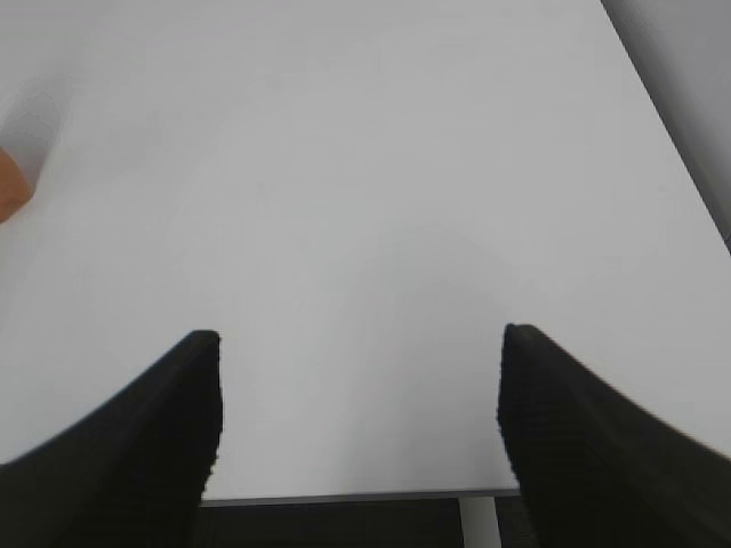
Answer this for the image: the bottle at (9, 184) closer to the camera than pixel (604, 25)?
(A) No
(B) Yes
B
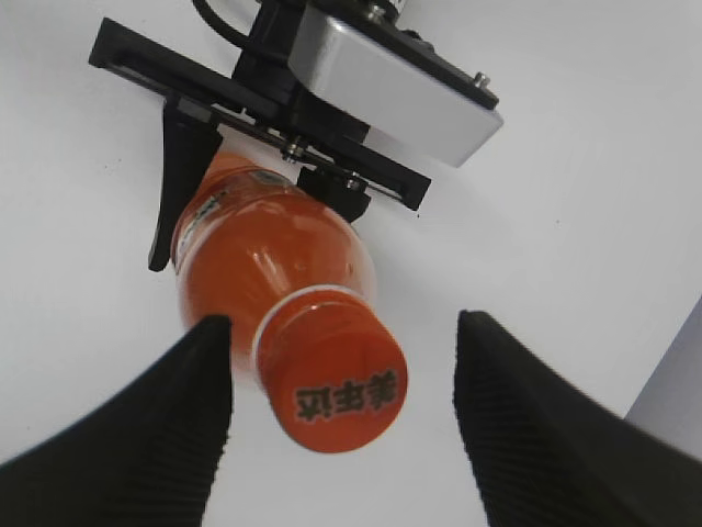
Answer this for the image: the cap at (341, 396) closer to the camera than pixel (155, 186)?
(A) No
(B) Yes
B
